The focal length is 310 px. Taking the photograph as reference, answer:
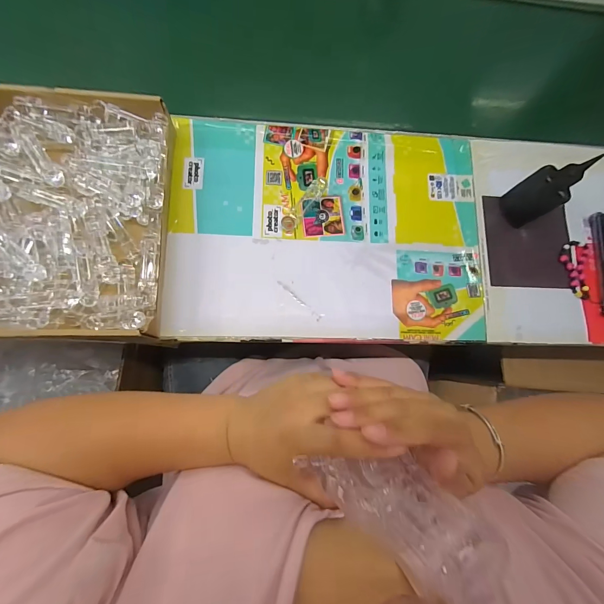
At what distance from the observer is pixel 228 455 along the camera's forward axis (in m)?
0.266

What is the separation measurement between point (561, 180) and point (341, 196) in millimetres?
283

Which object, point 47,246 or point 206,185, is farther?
point 206,185

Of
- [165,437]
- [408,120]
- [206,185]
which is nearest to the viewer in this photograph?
[165,437]

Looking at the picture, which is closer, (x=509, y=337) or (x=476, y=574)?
(x=476, y=574)

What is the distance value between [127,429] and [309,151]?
43.3 centimetres

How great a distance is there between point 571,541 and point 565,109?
0.832m

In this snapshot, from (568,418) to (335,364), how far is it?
0.342m

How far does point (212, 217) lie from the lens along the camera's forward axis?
0.453 metres

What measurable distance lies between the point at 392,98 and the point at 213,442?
35.42 inches

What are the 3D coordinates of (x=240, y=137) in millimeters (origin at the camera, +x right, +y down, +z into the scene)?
(-94, -250, 477)

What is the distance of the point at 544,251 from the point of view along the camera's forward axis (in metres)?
0.494

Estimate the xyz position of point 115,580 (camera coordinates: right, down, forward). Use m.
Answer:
(-0.109, 0.163, 0.183)

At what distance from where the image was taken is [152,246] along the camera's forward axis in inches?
15.79

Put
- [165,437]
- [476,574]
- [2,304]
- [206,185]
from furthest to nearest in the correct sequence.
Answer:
[206,185], [2,304], [165,437], [476,574]

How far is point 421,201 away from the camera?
48.7 centimetres

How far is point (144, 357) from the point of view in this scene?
21.75 inches

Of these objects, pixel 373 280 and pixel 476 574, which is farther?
pixel 373 280

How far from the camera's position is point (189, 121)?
0.473 m

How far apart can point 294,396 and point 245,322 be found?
0.655 feet

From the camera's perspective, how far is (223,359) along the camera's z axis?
0.544 m

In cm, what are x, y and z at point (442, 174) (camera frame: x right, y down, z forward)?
(22.3, -20.3, 49.8)

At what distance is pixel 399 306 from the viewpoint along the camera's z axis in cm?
45.3
